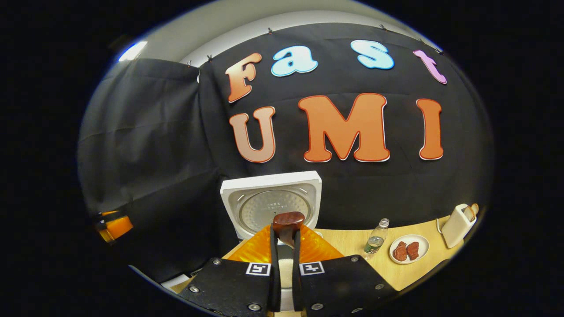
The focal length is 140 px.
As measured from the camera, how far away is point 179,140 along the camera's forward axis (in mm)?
684

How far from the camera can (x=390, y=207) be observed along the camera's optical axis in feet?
1.604

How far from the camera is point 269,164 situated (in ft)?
2.412

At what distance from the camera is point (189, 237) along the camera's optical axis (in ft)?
1.972

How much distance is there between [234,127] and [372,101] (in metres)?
0.739

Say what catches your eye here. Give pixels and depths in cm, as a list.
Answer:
- wooden spoon (287,225): 11.2 cm

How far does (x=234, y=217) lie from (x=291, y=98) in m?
0.569

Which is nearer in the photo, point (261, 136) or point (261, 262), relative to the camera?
point (261, 262)

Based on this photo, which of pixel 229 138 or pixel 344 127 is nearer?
pixel 344 127

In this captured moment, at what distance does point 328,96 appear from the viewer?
50.4 centimetres

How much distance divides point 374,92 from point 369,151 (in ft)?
0.944

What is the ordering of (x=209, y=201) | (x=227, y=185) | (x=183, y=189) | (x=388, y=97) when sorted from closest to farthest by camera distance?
(x=227, y=185)
(x=388, y=97)
(x=183, y=189)
(x=209, y=201)

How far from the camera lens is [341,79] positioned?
1.523 feet

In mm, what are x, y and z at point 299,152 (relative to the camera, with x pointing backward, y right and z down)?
(-626, 73, -48)

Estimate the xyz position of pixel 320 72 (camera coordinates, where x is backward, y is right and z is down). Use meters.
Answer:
(-0.490, 0.167, -0.451)

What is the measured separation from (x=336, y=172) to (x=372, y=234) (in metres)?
0.331

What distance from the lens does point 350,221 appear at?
0.586 m

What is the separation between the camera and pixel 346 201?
580 mm
